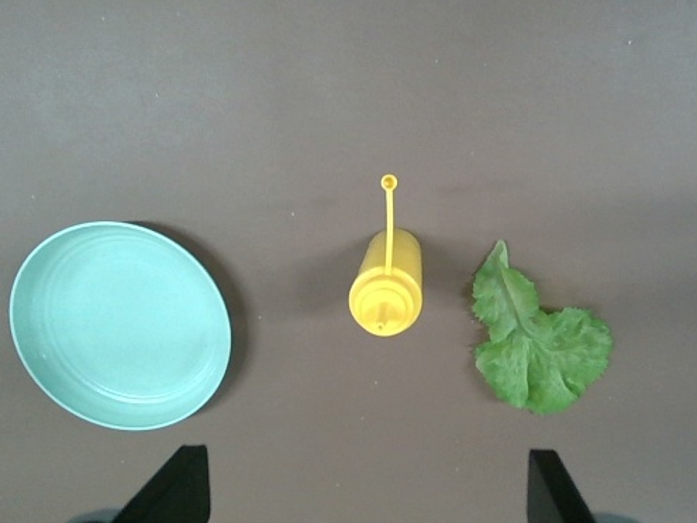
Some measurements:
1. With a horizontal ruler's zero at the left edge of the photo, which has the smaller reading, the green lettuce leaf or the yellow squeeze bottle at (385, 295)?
the yellow squeeze bottle
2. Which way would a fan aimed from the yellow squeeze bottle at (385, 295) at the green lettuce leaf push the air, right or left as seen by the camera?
right
